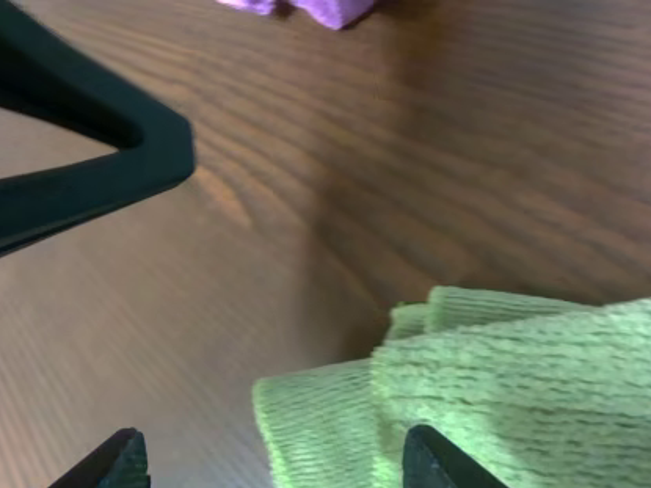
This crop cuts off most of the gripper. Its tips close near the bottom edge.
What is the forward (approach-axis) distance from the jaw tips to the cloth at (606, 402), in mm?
39 mm
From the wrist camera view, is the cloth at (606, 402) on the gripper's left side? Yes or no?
no
